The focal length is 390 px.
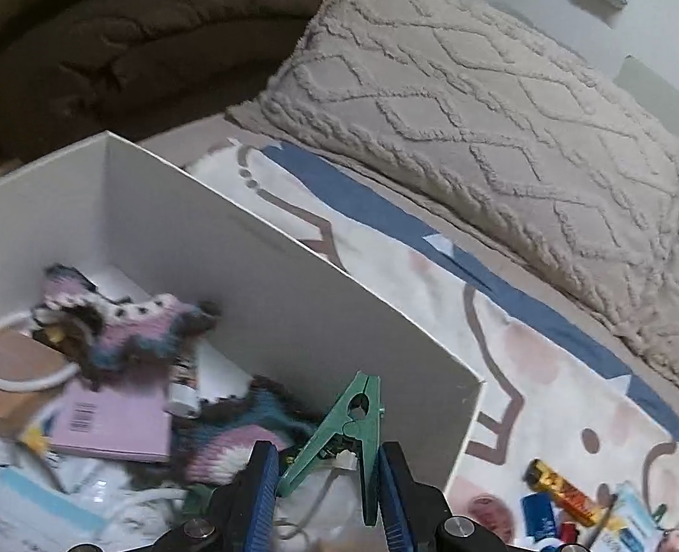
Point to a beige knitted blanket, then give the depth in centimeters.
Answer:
(517,125), 47.9 centimeters

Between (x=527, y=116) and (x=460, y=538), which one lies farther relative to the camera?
(x=527, y=116)

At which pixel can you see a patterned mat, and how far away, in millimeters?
(549, 373), 318 millimeters

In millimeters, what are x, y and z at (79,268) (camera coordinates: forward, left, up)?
(245, 188, 15)

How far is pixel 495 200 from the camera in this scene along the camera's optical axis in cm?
48.7

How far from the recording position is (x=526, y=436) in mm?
280

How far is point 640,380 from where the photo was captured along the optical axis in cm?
35.5

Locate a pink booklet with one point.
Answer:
[114,425]

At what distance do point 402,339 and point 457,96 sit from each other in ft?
1.445

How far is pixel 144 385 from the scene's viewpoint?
0.649 feet

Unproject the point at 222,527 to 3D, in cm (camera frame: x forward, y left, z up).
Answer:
(7.0, 2.6, -5.3)

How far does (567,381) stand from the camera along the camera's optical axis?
314 millimetres

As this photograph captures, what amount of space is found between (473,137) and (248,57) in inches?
12.87

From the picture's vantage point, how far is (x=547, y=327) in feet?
1.168

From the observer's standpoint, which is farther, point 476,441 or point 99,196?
point 476,441

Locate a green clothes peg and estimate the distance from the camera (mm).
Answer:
(342, 430), 117 mm

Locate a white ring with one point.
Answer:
(19,352)

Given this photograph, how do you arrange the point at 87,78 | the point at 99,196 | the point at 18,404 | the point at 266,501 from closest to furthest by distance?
1. the point at 266,501
2. the point at 18,404
3. the point at 99,196
4. the point at 87,78

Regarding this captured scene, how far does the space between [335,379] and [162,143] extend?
412mm

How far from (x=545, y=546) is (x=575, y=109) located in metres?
0.548

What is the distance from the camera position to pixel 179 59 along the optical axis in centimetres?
39.8

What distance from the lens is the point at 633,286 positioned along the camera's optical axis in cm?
46.1
